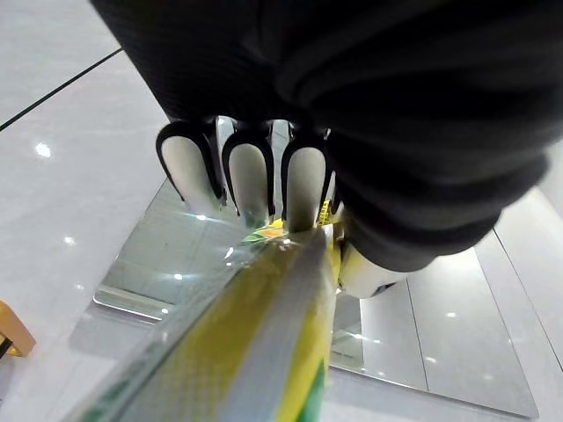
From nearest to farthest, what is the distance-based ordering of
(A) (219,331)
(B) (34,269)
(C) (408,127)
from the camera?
(C) (408,127)
(A) (219,331)
(B) (34,269)

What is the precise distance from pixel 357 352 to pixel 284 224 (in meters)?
0.385

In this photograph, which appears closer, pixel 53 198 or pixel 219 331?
pixel 219 331

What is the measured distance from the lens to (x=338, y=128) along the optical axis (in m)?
0.066

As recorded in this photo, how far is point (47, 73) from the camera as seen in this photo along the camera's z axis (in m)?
0.429

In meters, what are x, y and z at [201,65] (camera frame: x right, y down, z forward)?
(-0.021, -0.037, 0.063)

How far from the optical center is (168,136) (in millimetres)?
83

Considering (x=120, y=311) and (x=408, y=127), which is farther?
(x=120, y=311)

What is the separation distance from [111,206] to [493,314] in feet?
2.771

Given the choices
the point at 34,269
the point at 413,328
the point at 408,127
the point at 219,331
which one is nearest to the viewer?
the point at 408,127

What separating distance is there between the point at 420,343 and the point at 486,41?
0.570 m

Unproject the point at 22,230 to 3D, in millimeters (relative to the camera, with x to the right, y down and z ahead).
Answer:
(-311, 10, 312)

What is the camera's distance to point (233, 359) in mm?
70

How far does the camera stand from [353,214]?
8.2 cm

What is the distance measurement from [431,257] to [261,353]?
0.060 m

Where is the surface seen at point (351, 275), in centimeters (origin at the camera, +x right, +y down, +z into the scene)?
(2.7, 2.3, 11.6)

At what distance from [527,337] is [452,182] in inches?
33.56

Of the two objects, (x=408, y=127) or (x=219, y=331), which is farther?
(x=219, y=331)

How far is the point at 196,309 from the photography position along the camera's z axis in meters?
0.086

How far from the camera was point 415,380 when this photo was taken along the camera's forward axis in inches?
17.94

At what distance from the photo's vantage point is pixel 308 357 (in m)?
0.079

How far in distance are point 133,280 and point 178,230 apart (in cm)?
8.7

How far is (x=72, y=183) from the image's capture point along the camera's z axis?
36.0cm
